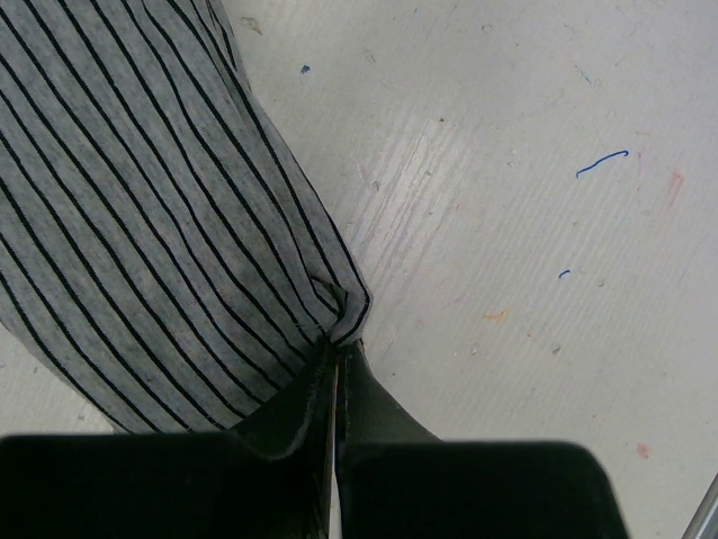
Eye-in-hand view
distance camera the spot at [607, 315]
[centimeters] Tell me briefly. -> Looks like 17.5cm.
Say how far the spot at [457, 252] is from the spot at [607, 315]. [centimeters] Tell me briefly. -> Somewhere around 7.2cm.
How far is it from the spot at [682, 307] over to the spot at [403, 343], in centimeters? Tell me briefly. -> Straight line: 12.5cm.
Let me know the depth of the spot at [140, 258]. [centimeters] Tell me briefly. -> Somewhere near 13.2cm.
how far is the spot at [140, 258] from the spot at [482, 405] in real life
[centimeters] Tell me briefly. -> ~13.3cm
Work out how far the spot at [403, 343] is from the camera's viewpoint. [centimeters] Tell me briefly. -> About 15.9cm.
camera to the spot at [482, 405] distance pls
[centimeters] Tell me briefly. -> The spot at [482, 405] sits about 17.0cm away.
